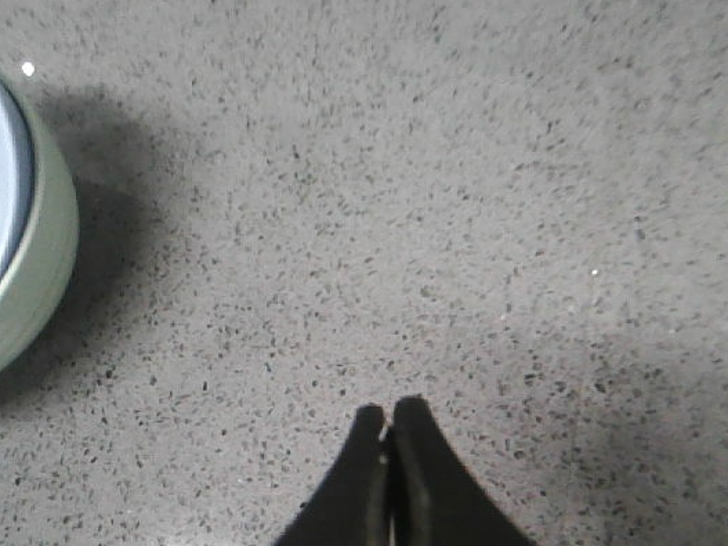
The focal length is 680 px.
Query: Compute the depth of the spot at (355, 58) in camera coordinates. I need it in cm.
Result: 27.9 centimeters.
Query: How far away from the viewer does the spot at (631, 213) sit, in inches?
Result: 9.2 inches.
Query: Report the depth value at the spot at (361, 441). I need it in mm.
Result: 97 millimeters.
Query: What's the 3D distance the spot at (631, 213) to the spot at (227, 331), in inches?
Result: 5.9 inches.
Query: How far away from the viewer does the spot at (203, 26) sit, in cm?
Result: 30.1 centimeters.
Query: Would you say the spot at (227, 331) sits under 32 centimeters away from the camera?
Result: Yep.
